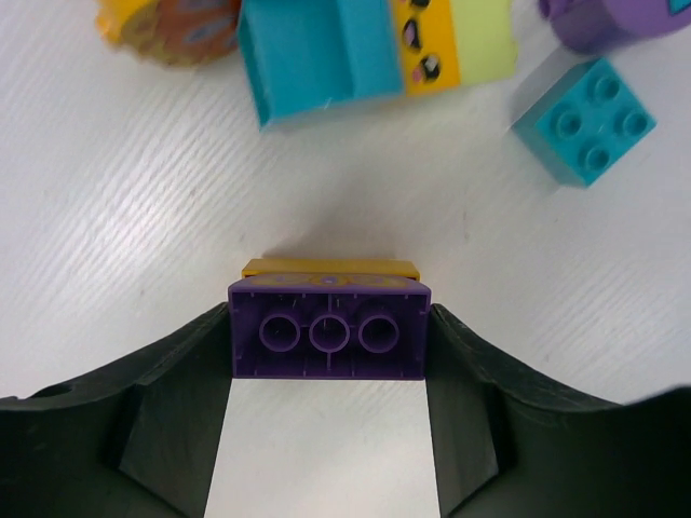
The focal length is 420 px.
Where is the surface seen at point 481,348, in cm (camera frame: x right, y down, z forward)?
(3.4, 2.0, 10.1)

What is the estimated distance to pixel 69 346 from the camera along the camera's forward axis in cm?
17.8

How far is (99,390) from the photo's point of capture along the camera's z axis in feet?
0.240

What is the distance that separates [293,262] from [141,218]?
0.203 ft

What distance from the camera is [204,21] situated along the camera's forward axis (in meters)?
0.111

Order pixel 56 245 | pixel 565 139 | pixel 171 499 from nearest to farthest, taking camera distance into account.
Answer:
pixel 171 499 → pixel 565 139 → pixel 56 245

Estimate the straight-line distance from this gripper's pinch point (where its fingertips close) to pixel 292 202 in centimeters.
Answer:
4.6

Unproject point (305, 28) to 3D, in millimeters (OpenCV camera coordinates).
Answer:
(-8, -55, 98)

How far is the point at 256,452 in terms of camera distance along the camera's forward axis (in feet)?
0.639

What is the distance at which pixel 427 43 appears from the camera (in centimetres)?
11.4

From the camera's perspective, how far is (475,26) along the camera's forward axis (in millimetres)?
118

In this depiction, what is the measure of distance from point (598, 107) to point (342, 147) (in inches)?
3.44

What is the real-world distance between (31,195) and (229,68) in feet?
0.299

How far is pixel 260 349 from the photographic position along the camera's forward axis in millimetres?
135

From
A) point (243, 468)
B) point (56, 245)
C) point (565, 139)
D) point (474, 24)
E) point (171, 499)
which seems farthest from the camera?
point (243, 468)

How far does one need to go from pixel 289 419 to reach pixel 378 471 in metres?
0.050

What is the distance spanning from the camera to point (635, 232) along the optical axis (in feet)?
0.554

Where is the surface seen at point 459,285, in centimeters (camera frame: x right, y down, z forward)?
(4.9, 0.8, 17.4)

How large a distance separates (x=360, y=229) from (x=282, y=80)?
75mm

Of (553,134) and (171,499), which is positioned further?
(553,134)

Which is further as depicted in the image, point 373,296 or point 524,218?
point 524,218

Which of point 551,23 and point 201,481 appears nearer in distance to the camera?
point 201,481

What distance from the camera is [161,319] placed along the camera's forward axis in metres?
0.176

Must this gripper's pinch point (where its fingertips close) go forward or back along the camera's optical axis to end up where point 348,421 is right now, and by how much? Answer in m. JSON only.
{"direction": "forward", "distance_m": 0.042}

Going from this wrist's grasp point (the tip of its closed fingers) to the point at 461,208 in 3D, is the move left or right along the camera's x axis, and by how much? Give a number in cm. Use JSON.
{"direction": "right", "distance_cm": 5.3}

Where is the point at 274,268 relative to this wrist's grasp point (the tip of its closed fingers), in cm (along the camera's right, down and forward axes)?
(-1.9, -1.6, 0.5)

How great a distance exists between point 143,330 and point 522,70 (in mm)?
180
